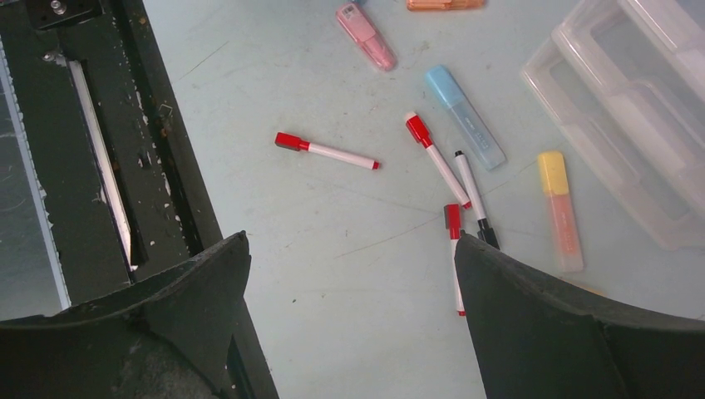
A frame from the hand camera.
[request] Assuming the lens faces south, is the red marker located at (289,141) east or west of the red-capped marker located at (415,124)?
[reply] East.
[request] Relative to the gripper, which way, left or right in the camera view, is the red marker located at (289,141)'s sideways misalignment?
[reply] Left.
